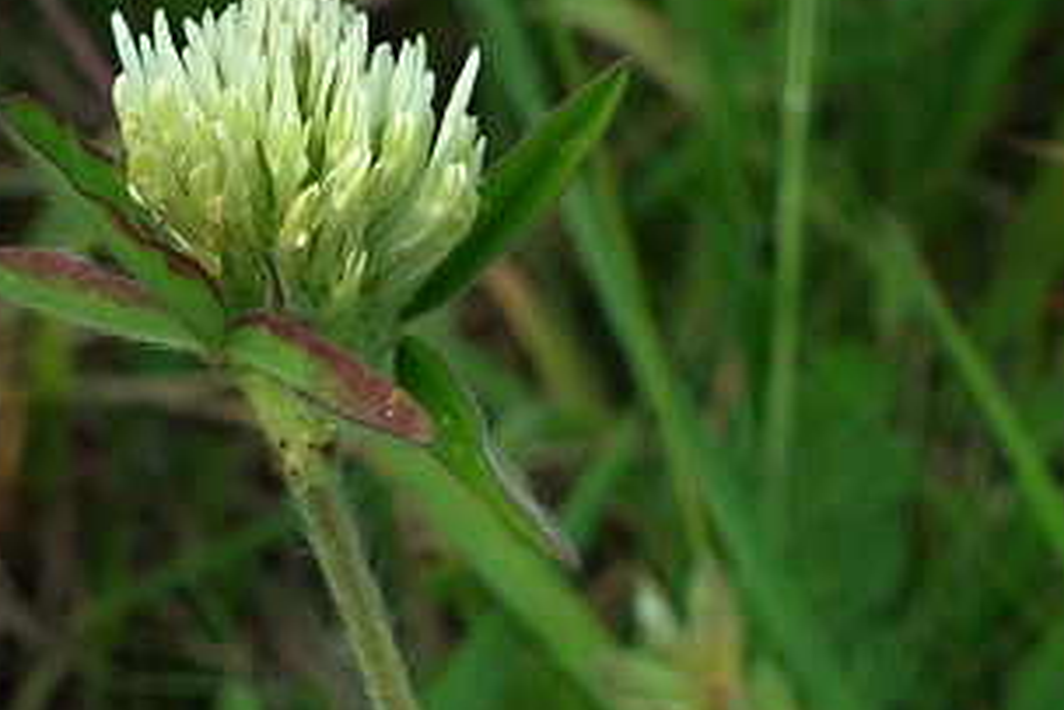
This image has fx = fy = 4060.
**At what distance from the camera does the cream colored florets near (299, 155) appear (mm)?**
268 millimeters

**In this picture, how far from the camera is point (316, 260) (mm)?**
271 millimeters

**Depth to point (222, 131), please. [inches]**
10.5 inches

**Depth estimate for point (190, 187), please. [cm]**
27.0 centimeters

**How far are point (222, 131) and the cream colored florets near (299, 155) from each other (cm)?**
0.5 centimeters

